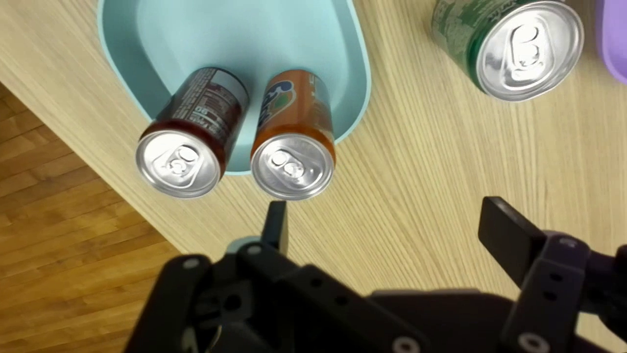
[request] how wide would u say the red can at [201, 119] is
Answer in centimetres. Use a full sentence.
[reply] To fit around the red can at [201, 119], the fingers should spread 5.3 cm.
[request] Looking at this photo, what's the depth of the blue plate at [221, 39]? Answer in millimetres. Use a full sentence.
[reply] Looking through the camera, the blue plate at [221, 39] is about 284 mm away.
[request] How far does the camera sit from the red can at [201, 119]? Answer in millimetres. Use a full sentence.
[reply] The z-distance from the camera to the red can at [201, 119] is 227 mm.
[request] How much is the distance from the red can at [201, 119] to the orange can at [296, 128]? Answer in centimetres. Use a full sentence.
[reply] The segment joining the red can at [201, 119] and the orange can at [296, 128] has a length of 6.2 cm.
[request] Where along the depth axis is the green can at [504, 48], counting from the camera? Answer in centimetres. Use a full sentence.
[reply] Relative to the camera, the green can at [504, 48] sits at a depth of 19.2 cm.
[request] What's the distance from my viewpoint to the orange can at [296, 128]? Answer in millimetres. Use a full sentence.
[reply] The orange can at [296, 128] is at a depth of 219 mm.
